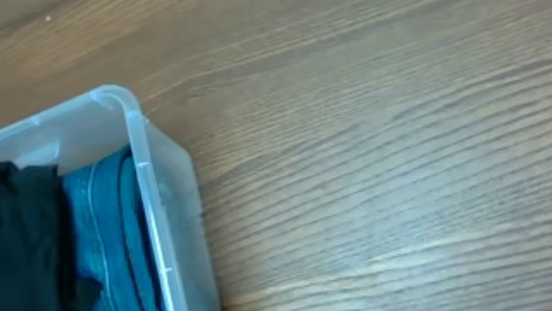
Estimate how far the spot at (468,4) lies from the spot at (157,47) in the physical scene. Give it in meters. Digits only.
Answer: 0.312
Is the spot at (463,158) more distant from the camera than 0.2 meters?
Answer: yes
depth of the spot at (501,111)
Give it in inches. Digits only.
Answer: 18.8
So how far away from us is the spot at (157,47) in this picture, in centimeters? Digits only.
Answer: 59.4
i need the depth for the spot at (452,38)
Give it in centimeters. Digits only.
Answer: 50.3
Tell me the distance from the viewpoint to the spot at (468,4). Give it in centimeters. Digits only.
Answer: 50.5
